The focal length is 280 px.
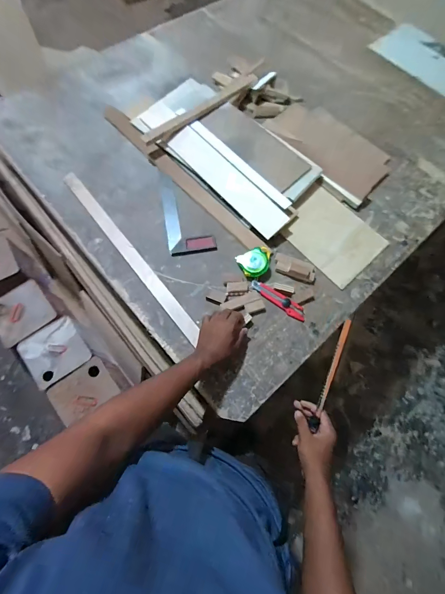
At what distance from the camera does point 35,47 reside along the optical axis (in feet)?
3.83

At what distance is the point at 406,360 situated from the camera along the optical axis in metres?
1.57

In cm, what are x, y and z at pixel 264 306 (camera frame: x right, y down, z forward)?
(10.4, 2.3, 70.1)

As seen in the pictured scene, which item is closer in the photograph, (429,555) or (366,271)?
(366,271)

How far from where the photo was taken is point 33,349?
4.076 feet

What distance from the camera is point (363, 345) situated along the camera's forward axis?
1611mm

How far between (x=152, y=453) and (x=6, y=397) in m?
1.44

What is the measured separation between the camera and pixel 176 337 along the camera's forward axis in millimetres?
676

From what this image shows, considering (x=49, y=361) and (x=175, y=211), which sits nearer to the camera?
(x=175, y=211)

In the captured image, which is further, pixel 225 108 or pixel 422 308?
pixel 422 308

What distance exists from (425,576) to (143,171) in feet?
6.66

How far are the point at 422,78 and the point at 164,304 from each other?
1342mm

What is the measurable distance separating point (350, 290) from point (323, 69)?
84.7cm

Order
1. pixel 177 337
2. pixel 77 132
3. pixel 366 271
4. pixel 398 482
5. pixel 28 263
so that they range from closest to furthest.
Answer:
pixel 177 337 → pixel 366 271 → pixel 77 132 → pixel 398 482 → pixel 28 263

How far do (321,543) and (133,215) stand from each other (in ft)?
2.61

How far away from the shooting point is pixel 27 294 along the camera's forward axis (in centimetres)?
129.6

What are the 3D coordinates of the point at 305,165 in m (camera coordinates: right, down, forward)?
(0.240, -0.382, 0.813)

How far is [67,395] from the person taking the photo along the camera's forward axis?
118.4 cm

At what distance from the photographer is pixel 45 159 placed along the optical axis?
0.81 meters

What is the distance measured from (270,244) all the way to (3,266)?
144.8cm

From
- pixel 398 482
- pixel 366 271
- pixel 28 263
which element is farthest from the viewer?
pixel 28 263

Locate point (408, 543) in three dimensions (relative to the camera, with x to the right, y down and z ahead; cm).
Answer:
(85.4, 113.2, 129.0)

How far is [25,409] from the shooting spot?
1.43m
